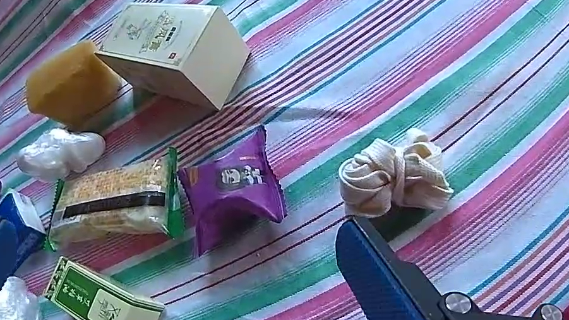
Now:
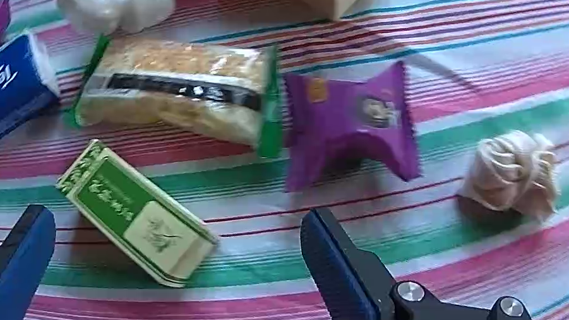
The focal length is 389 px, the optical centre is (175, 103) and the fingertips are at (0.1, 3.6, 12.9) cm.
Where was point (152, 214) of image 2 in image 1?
[101, 298]
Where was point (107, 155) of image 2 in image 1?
[70, 265]
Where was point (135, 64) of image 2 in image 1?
[79, 196]
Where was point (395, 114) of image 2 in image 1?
[252, 174]
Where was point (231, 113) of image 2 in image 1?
[142, 213]
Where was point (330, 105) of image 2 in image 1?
[200, 185]
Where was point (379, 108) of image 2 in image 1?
[234, 175]
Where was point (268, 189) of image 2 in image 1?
[191, 260]
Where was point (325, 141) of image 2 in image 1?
[200, 215]
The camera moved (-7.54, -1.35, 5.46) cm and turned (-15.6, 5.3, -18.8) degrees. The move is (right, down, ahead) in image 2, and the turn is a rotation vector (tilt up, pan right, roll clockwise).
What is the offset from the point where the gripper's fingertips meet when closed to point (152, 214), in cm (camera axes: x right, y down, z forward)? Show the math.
Match in image 1: (101, 298)
Lens distortion: too large to triangulate
Depth by eye: about 15.6 cm
Right of the camera: about -1.0 cm
Down from the camera: about 4.6 cm
Offset = (right, down, depth) - fingertips = (-1.0, 4.6, 15.6) - (0.1, 3.6, 12.9) = (-1.1, 1.0, 2.7) cm
Between the fingers? no
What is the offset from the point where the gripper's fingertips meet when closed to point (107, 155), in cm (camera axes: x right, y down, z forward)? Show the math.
Match in image 1: (70, 265)
Lens distortion: too large to triangulate
Depth by eye: about 17.7 cm
Right of the camera = (x - centre x) * depth / focal length = (107 - 175) * 17.7 / 389 = -3.1 cm
Down from the camera = (y - centre y) * depth / focal length = (155 - 103) * 17.7 / 389 = 2.4 cm
Offset = (right, down, depth) - fingertips = (-3.1, 2.4, 17.7) - (0.1, 3.6, 12.9) = (-3.2, -1.2, 4.8) cm
Between the fingers? no
